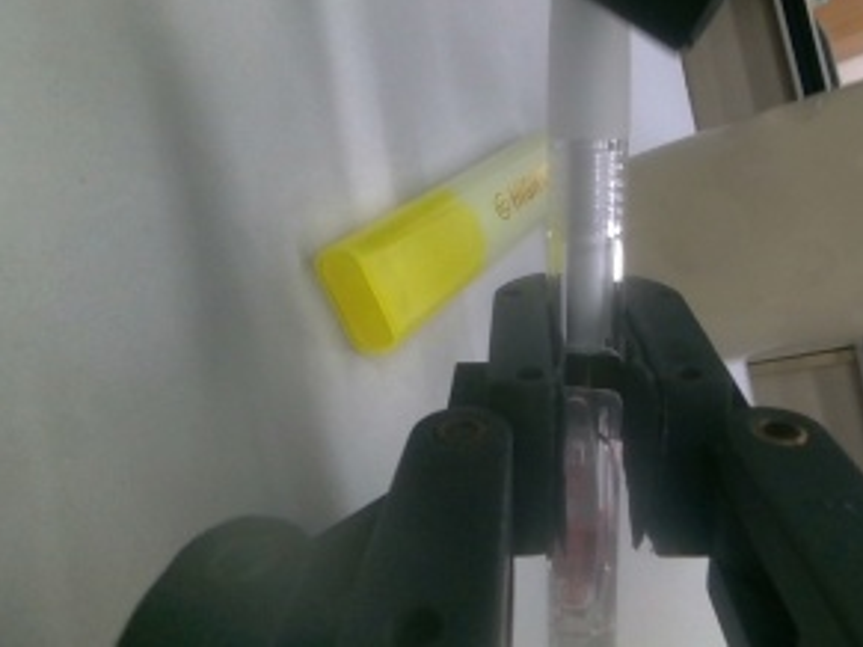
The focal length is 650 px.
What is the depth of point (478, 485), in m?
0.062
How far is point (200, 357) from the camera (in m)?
0.105
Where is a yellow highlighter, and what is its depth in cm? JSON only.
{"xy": [395, 268], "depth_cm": 13.1}
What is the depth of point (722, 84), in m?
1.524
